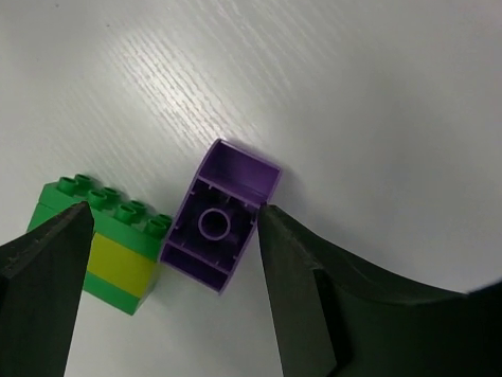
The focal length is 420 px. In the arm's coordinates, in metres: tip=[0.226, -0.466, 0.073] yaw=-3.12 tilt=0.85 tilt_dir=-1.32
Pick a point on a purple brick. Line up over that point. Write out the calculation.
Purple brick: at (234, 182)
Spot straight below the gripper: (201, 200)
Gap right in the picture: about 0.013 m
Gap up in the picture: about 0.007 m
Picture right, in the arm's axes = (cos(yaw), sin(yaw)) = (cos(-3.12), sin(-3.12)) = (-1.000, -0.022)
Picture up, in the arm's axes = (-sin(yaw), cos(yaw)) = (0.022, -1.000)
Move = gap right * picture right + gap up * picture up = 0.013 * (-1.000, -0.022) + 0.007 * (0.022, -1.000) = (-0.013, -0.007) m
Goal = tip + move = (0.226, -0.466) + (-0.013, -0.007) = (0.213, -0.473) m
Length of the move = sqrt((-0.013)^2 + (-0.007)^2) = 0.015 m
Lined up before the move (within 0.02 m)? 0.015 < 0.02, so yes
